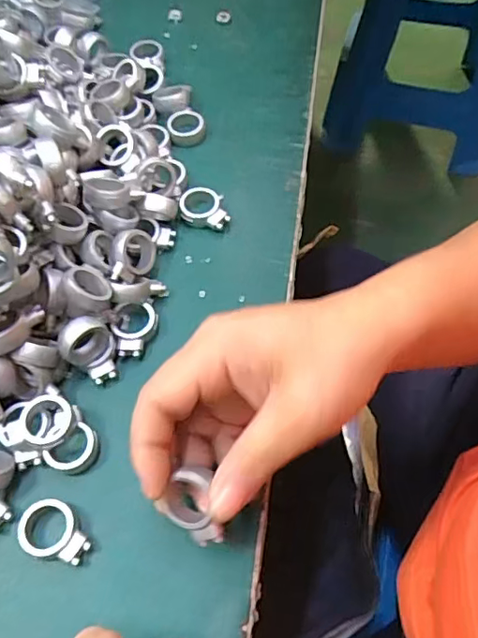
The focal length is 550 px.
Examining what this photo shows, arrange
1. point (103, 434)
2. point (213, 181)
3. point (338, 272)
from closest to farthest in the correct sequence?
1. point (103, 434)
2. point (213, 181)
3. point (338, 272)

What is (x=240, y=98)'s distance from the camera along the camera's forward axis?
41.6 centimetres

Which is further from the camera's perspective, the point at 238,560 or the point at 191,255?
the point at 191,255

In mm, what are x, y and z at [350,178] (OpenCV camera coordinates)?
(265, -333, 1322)

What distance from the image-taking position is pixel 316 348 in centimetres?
21.9

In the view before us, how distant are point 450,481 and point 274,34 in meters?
0.365

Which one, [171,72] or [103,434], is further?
[171,72]

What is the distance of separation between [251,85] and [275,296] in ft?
0.617

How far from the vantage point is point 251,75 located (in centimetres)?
42.7

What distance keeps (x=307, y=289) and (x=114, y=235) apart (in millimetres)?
291

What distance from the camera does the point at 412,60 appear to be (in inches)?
52.62

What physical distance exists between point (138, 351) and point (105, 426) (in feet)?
0.144

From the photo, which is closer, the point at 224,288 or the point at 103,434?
the point at 103,434

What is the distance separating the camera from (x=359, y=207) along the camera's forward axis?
1.325 metres

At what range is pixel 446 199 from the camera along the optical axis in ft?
4.182

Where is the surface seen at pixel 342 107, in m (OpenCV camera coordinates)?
(0.250, -0.508, 1.344)

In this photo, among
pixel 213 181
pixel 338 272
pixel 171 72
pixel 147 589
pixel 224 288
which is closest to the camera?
pixel 147 589

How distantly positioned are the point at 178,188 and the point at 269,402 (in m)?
0.195

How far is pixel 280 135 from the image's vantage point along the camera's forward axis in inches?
15.53

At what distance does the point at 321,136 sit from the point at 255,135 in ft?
3.597

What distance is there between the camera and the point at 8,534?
10.25 inches

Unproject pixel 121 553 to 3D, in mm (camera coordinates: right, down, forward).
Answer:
(-56, 111, 255)

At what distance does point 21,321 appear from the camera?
10.86 inches
